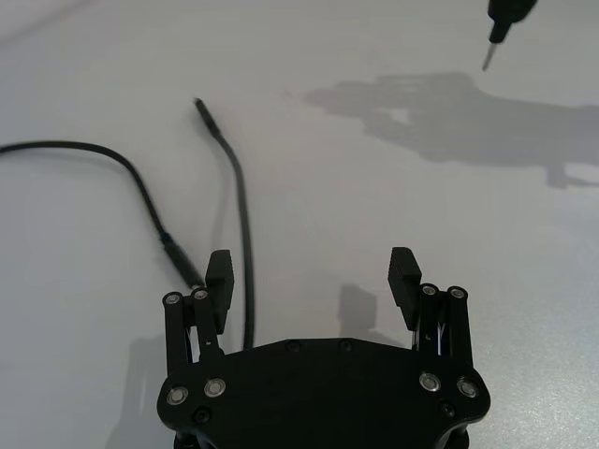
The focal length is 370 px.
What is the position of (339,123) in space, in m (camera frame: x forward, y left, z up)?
(0.271, -0.030, 0.076)

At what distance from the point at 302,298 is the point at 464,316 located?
0.081 m

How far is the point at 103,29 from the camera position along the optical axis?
0.387 m

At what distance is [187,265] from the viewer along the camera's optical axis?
0.660 feet

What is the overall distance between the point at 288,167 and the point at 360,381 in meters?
0.167

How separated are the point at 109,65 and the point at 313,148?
22.8cm

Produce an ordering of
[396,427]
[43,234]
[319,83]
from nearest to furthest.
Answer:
1. [396,427]
2. [43,234]
3. [319,83]

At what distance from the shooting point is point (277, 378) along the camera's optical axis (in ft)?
0.346

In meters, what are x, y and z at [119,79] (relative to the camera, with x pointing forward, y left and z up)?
(0.326, 0.160, 0.130)

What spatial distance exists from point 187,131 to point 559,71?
11.70 inches

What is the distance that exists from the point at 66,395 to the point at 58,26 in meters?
0.395

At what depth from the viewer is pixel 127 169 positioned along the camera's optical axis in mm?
253

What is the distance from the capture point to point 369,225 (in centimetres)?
21.4

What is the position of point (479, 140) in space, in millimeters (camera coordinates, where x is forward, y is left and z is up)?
(250, -124, 58)

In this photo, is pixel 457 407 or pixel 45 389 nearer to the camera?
pixel 457 407

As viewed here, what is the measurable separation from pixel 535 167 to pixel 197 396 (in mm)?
237

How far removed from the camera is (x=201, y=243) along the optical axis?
0.214m

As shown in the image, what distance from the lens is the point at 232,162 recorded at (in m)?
0.252

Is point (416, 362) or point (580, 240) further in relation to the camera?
point (580, 240)

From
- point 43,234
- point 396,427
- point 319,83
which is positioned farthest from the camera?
point 319,83

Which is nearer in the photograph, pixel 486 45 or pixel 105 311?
pixel 105 311

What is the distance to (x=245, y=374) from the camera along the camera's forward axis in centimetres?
10.8

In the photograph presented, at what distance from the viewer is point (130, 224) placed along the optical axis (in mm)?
226
